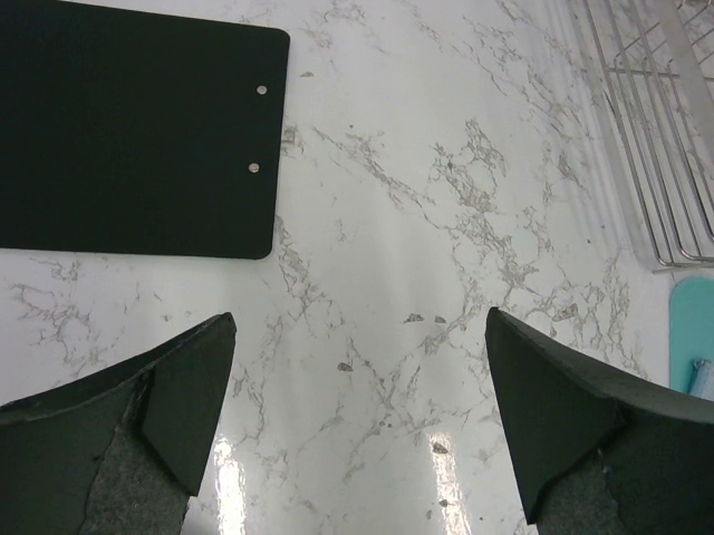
Tell me which of the spot at (308, 19) and the spot at (85, 441) is more distant from the lens.
1: the spot at (85, 441)
2: the spot at (308, 19)
=> 2
distance from camera to the spot at (340, 371)?
1: 0.19 meters
2: 0.30 meters
3: 0.47 meters
=> 2
the depth at the spot at (571, 276)?
1: 0.80 meters
2: 0.24 meters
3: 0.36 meters
4: 0.53 meters
=> 3
